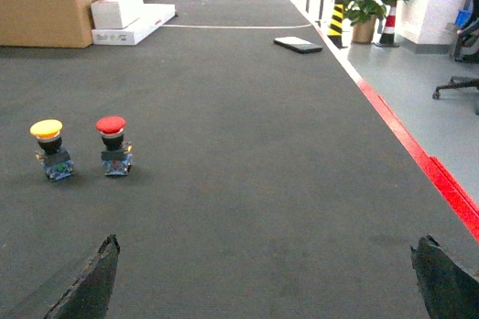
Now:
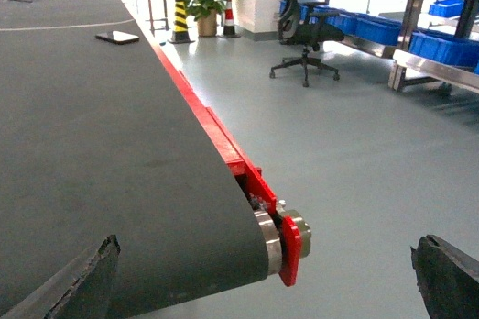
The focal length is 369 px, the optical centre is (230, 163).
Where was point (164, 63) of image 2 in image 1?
[358, 84]
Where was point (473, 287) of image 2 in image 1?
on the gripper
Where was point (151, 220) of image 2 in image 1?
out of view
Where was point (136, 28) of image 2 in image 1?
[315, 36]
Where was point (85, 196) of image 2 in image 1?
[302, 274]
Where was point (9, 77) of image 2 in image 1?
[193, 80]
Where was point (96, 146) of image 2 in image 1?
[300, 192]
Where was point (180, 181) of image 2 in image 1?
hidden
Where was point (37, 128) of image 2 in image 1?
[228, 152]
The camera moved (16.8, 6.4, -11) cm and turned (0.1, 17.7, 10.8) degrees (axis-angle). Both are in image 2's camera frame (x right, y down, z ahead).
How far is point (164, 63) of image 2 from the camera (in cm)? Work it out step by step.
Match in image 1: (358, 84)
Lens distortion: small
Corrected for the turn = (358, 84) rotated by (-0.1, -17.7, -10.8) degrees = (224, 78)
Disparity in x = 224 - 164 = 60 px
Pixels from centre = 224 - 230 = -6 px
Depth = (focal length * move right - pixels from centre * move ahead) / disparity = (369 * 16.8 - (-6) * (-11)) / 60 = (6199.2 - 66) / 60 = 6133.2 / 60 = 102.2 cm
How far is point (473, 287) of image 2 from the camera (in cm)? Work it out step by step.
Match in image 1: it moves with the camera, so can't triangulate
Estimated depth: about 7.9 cm
